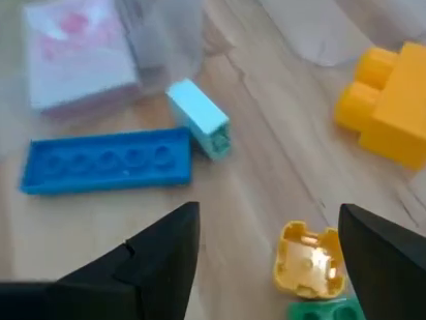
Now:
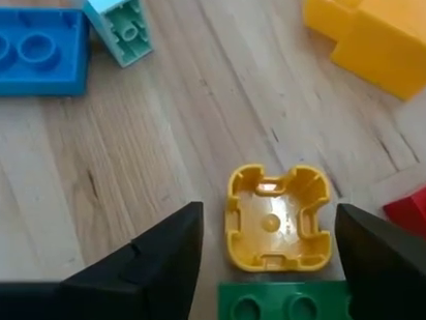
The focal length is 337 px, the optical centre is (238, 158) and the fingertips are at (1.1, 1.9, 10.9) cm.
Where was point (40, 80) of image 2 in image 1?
[166, 176]
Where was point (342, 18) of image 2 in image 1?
[362, 118]
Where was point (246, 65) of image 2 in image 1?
[297, 154]
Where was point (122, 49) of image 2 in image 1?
[215, 152]
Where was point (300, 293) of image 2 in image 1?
[343, 305]
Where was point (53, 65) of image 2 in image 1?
[172, 165]
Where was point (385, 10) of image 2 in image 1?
[390, 115]
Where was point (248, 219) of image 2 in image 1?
[293, 258]
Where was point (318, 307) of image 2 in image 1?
[357, 313]
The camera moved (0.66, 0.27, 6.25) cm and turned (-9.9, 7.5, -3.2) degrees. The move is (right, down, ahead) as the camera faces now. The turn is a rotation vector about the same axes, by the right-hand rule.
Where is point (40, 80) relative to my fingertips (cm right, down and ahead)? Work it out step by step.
Match in image 1: (166, 176)
Lens distortion: small
Without the rotation = (166, 176) rotated by (9.9, -7.5, 3.2) degrees = (118, 112)
Disparity in x = 118 - 40 = 78 px
Pixels from centre = 118 - 238 = -120 px
Depth = (focal length * move right - pixels from centre * move ahead) / disparity = (337 * 0.66 - (-120) * 6.25) / 78 = (222.42 - (-750)) / 78 = 972.42 / 78 = 12.5 cm
Right of the camera = (x - centre x) * depth / focal length = (40 - 238) * 12.5 / 337 = -7.3 cm
Down from the camera = (y - centre y) * depth / focal length = (80 - 158) * 12.5 / 337 = -2.9 cm
From the fingertips = (right, down, depth) - fingertips = (-7.3, -2.9, 12.5) - (1.1, 1.9, 10.9) = (-8.4, -4.8, 1.6) cm
If I closed now, would that point be between the fingertips? no
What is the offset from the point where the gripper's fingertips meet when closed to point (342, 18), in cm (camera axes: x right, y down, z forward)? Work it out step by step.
Match in image 1: (362, 118)
Lens distortion: small
Without the rotation = (362, 118) rotated by (9.9, -7.5, 3.2) degrees = (321, 66)
Disparity in y = 66 - 18 = 48 px
Pixels from centre = 66 - 158 = -92 px
Depth = (focal length * move down - pixels from centre * move ahead) / disparity = (337 * 0.27 - (-92) * 6.25) / 48 = (90.99 - (-575)) / 48 = 665.99 / 48 = 13.9 cm
Right of the camera = (x - centre x) * depth / focal length = (342 - 238) * 13.9 / 337 = 4.3 cm
Down from the camera = (y - centre y) * depth / focal length = (18 - 158) * 13.9 / 337 = -5.8 cm
From the fingertips = (right, down, depth) - fingertips = (4.3, -5.8, 13.9) - (1.1, 1.9, 10.9) = (3.2, -7.7, 3.0) cm
If I closed now, would that point be between the fingertips? no
